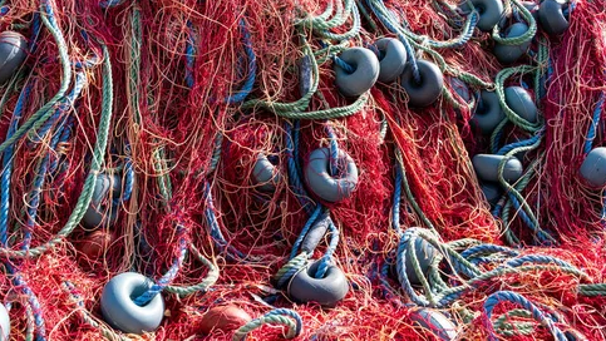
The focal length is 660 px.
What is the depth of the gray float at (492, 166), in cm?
315.8
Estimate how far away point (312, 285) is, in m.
2.498
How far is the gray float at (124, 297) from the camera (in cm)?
234.2
